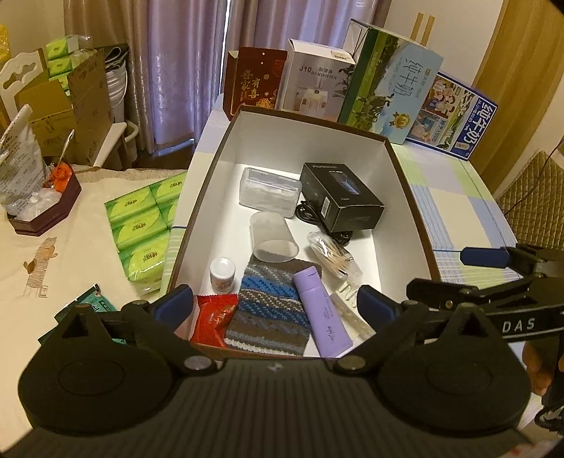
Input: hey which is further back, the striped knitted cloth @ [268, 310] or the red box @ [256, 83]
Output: In terms of distance to the camera, between the striped knitted cloth @ [268, 310] and the red box @ [256, 83] the larger belongs to the red box.
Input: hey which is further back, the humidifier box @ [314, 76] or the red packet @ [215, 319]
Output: In terms of distance to the camera, between the humidifier box @ [314, 76] and the red packet @ [215, 319] the larger belongs to the humidifier box.
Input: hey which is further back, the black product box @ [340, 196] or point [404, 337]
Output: In terms of distance to the camera, between the black product box @ [340, 196] and point [404, 337] the larger belongs to the black product box @ [340, 196].
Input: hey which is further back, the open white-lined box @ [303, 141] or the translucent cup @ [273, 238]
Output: In terms of distance to the camera, between the open white-lined box @ [303, 141] and the translucent cup @ [273, 238] the larger belongs to the open white-lined box.
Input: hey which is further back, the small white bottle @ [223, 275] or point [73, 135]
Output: In terms of distance to the camera, between the small white bottle @ [223, 275] and point [73, 135] the larger belongs to point [73, 135].
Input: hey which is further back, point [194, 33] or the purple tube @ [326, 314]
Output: In terms of distance to the camera, between point [194, 33] and the purple tube @ [326, 314] the larger belongs to point [194, 33].
